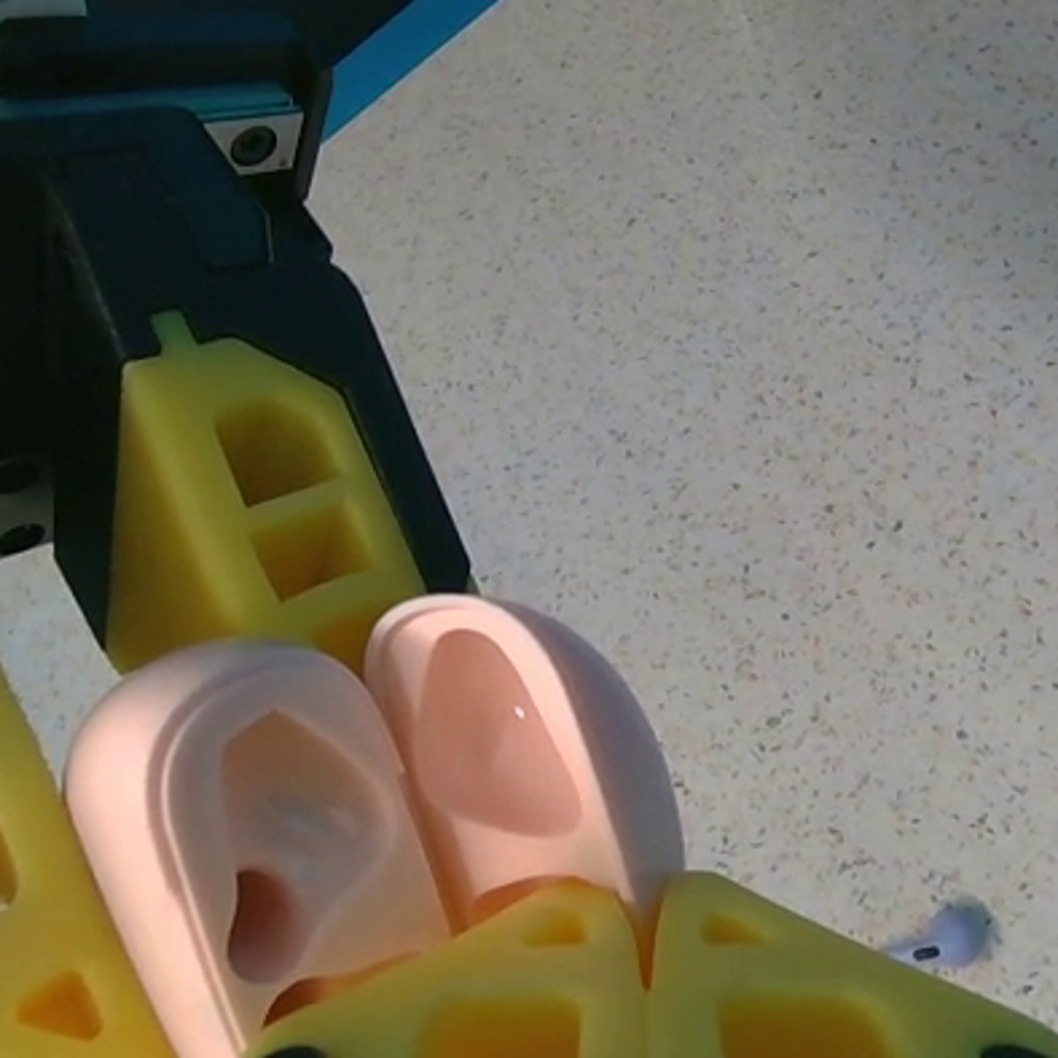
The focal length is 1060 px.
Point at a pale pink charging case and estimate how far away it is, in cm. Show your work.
Location: (294, 825)
Edges: (108, 903), (632, 695)
Span in pixels = √((632 - 108)² + (903 - 695)²) = 564 px
Physical span ≈ 4.4 cm
Distance = focal length × physical span / span in pixels = 1060 × 4.4 / 564 = 8.3 cm
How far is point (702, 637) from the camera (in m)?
0.389
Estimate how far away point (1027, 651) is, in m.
0.345
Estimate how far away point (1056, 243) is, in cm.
41.0
